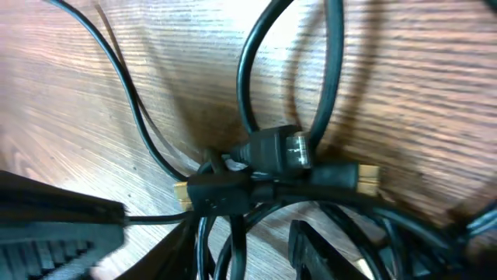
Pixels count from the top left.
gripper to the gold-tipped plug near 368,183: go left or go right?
right
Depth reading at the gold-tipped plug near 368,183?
82 mm
